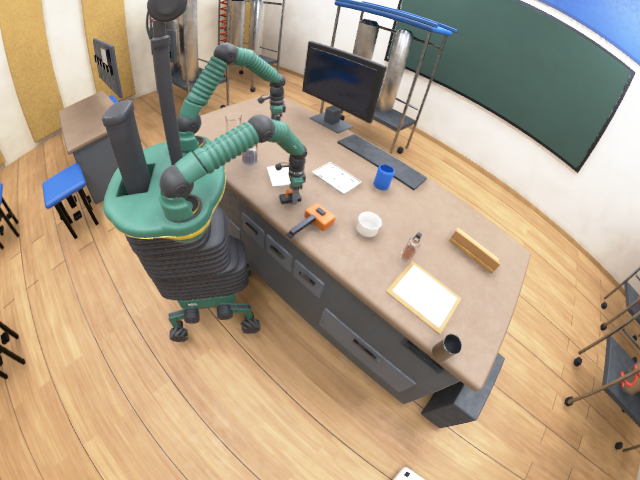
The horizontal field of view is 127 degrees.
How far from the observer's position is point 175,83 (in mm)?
3007

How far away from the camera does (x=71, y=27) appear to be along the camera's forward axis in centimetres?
206.3

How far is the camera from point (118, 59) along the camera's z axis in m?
2.941

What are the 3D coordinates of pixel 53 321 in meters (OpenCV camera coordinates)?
(-1.957, 0.598, 1.412)

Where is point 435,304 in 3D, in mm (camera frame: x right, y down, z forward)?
(466, 260, 1081)

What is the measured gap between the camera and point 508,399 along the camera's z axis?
155.1cm

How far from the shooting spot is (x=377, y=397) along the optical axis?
153.8cm

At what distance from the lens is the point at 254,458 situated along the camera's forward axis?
1.218 metres

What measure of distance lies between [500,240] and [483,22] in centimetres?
281.4

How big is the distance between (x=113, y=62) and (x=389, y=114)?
2.778 m

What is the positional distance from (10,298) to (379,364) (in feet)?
9.636

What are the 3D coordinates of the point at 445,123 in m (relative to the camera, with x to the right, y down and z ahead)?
(1.711, -1.588, 3.457)

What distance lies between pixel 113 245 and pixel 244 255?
138.6 centimetres

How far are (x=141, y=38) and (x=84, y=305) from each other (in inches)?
156.67

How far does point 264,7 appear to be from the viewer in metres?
4.193

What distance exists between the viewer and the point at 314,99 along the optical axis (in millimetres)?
4032

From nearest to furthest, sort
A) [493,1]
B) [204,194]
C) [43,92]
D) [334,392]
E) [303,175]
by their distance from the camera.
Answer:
1. [204,194]
2. [303,175]
3. [334,392]
4. [493,1]
5. [43,92]

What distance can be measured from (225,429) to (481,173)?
12.970ft

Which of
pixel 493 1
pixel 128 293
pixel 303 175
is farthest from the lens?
pixel 493 1

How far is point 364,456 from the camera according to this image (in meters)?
1.294

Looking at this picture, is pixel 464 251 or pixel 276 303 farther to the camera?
pixel 276 303

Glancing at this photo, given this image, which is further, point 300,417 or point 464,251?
point 300,417

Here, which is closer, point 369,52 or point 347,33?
point 369,52
